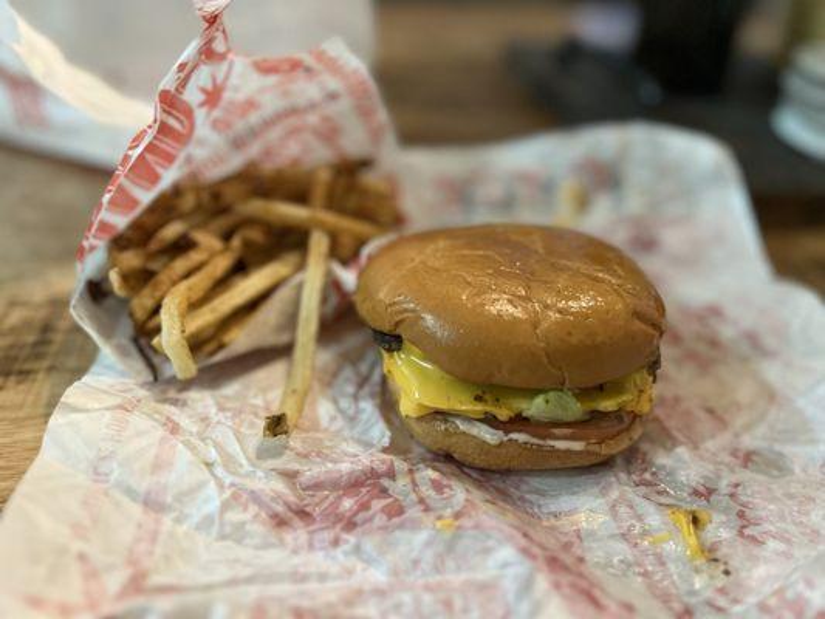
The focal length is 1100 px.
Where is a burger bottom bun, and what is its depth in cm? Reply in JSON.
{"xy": [513, 452], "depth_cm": 38.6}
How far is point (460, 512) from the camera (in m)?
0.363
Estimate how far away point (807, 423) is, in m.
0.422
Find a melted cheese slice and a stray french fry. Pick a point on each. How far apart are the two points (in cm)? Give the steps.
Melted cheese slice: pixel (494, 398), depth: about 38.3 cm
Stray french fry: pixel (305, 318), depth: about 42.2 cm
Gap in the image plane: about 7.5 cm
Depth gap = 42.2 - 38.3 = 3.9 cm
Straight-line distance = sqrt(gap in the image plane^2 + depth gap^2) = sqrt(7.5^2 + 3.9^2) = 8.5 cm
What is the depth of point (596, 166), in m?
0.584
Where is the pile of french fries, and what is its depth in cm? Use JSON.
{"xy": [242, 257], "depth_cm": 44.8}
